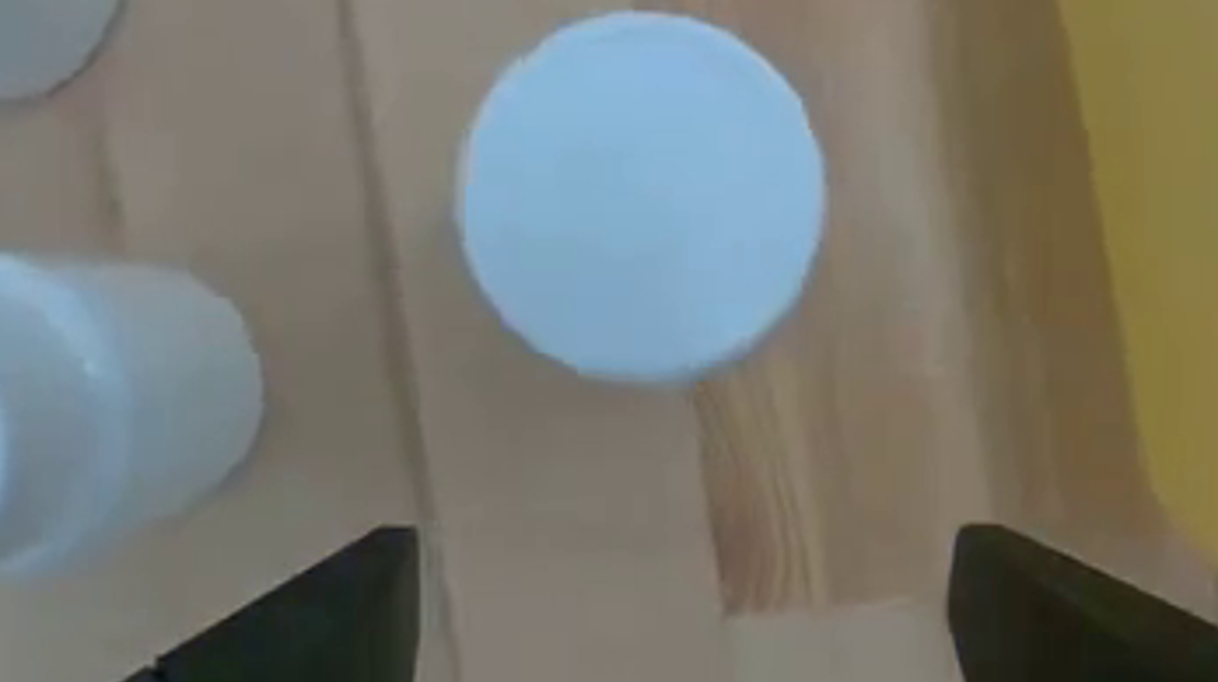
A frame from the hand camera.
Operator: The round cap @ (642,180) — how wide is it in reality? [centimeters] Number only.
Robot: 3.4
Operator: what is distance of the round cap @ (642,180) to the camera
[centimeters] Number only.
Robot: 10.8
